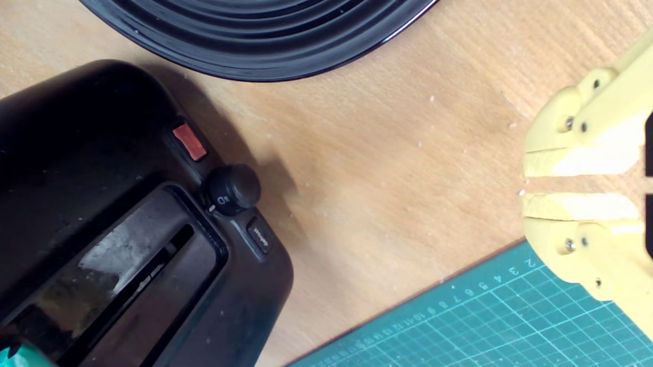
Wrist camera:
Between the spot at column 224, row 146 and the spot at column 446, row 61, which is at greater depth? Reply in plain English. Between the spot at column 224, row 146 and the spot at column 446, row 61, the more distant from the lens is the spot at column 224, row 146.
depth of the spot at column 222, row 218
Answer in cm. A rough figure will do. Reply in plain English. The spot at column 222, row 218 has a depth from the camera of 29 cm.
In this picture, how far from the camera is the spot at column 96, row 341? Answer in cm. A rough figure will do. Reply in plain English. The spot at column 96, row 341 appears at a camera distance of 20 cm.
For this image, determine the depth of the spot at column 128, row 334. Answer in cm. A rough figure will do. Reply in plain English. From where the picture was taken, the spot at column 128, row 334 is about 21 cm away.
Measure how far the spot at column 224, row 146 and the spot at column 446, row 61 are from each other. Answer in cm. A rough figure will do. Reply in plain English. The distance of the spot at column 224, row 146 from the spot at column 446, row 61 is about 20 cm.
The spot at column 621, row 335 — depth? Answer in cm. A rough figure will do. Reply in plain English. Along the camera's viewing axis, the spot at column 621, row 335 is 31 cm out.
